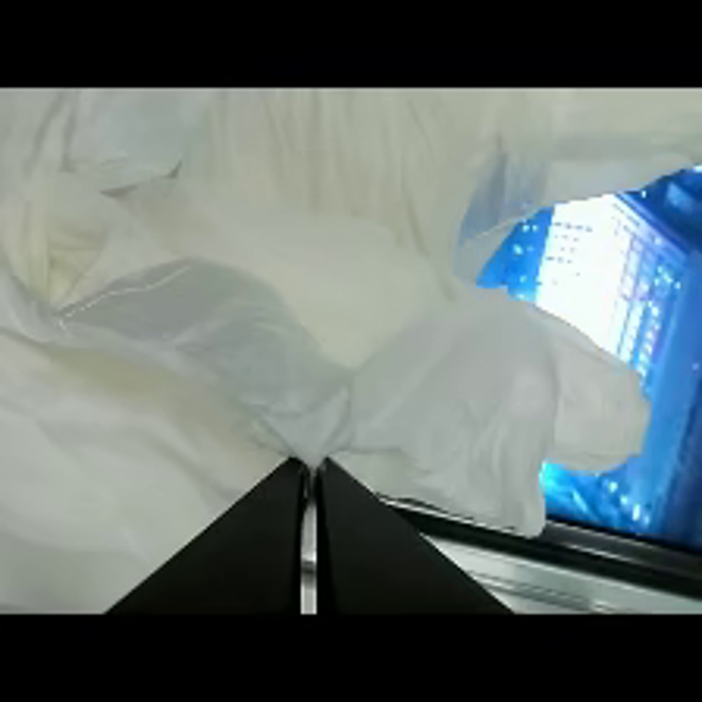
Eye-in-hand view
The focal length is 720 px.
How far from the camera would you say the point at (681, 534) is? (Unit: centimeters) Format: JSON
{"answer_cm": 38.7}
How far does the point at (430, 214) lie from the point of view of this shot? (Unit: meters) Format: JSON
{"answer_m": 0.351}
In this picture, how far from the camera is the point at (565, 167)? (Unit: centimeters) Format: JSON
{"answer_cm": 34.1}
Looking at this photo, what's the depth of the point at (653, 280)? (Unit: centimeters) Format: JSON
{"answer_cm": 35.6}
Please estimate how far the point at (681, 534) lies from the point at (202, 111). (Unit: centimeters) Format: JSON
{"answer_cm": 33.4}
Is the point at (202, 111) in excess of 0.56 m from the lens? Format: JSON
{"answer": false}
